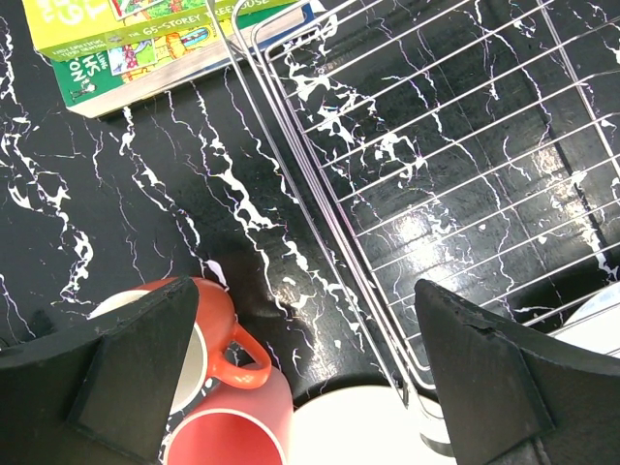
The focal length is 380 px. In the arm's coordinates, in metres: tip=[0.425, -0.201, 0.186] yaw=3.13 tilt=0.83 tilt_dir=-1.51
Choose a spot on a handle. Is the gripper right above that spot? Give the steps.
Handle: pixel (242, 378)
Where the gripper would land: (324, 251)
Offset right in the picture ≈ -0.048 m
Offset up in the picture ≈ -0.076 m
Picture right, in the arm's axes = (cos(yaw), sin(yaw)) = (cos(3.13), sin(3.13)) = (-1.000, 0.012)
Picture up, in the arm's axes = (-sin(yaw), cos(yaw)) = (-0.012, -1.000)
Move = offset right * picture right + offset up * picture up = -0.048 * (-1.000, 0.012) + (-0.076) * (-0.012, -1.000) = (0.049, 0.075) m
New position = tip + move = (0.425, -0.201) + (0.049, 0.075) = (0.474, -0.126) m
Length of the move = sqrt(0.049^2 + 0.075^2) = 0.090 m
Lined up (within 0.02 m)? 0.090 >= 0.02, so no
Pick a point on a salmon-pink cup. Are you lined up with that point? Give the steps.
Salmon-pink cup: pixel (237, 426)
Where the gripper would land: (324, 251)
Offset right in the picture ≈ -0.070 m
Offset up in the picture ≈ -0.147 m
Picture right, in the arm's axes = (cos(yaw), sin(yaw)) = (cos(3.13), sin(3.13)) = (-1.000, 0.012)
Picture up, in the arm's axes = (-sin(yaw), cos(yaw)) = (-0.012, -1.000)
Move = offset right * picture right + offset up * picture up = -0.070 * (-1.000, 0.012) + (-0.147) * (-0.012, -1.000) = (0.072, 0.146) m
New position = tip + move = (0.425, -0.201) + (0.072, 0.146) = (0.497, -0.055) m
Length of the move = sqrt(0.072^2 + 0.146^2) = 0.163 m
Lined up (within 0.02 m)? 0.163 >= 0.02, so no
